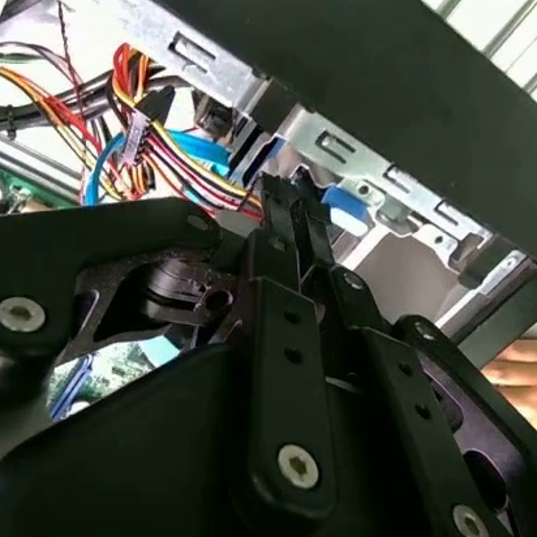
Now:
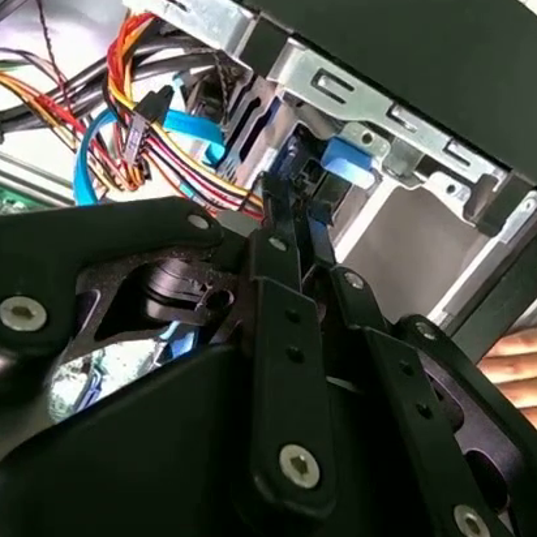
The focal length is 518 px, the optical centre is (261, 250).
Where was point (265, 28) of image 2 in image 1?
[275, 90]
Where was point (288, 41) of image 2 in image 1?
[296, 104]
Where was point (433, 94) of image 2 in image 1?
[429, 163]
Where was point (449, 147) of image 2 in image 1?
[439, 208]
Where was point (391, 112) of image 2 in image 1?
[388, 174]
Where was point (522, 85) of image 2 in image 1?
[513, 160]
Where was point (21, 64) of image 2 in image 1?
[36, 58]
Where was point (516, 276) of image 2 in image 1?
[491, 327]
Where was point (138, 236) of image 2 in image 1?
on the gripper
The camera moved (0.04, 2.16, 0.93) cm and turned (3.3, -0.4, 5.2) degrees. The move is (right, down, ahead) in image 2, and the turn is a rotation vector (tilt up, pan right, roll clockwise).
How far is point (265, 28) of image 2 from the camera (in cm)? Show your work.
Match in image 1: (275, 90)
Lens distortion: small
Corrected for the turn = (275, 90) rotated by (-3.3, 0.4, -5.2) degrees = (265, 121)
Shift in y = 121 - 28 = 93 px
Pixels from centre = 121 - 250 = -129 px
Depth = (focal length × move down - pixels from centre × move ahead) / shift = (518 × 2.16 - (-129) × 0.93) / 93 = (1118.88 - (-119.97)) / 93 = 1238.85 / 93 = 13.3 cm
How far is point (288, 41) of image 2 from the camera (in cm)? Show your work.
Match in image 1: (296, 104)
Lens distortion: small
Corrected for the turn = (296, 104) rotated by (-3.3, 0.4, -5.2) degrees = (287, 133)
Shift in y = 133 - 41 = 92 px
Pixels from centre = 133 - 250 = -117 px
Depth = (focal length × move down - pixels from centre × move ahead) / shift = (518 × 2.16 - (-117) × 0.93) / 92 = (1118.88 - (-108.81)) / 92 = 1227.69 / 92 = 13.3 cm
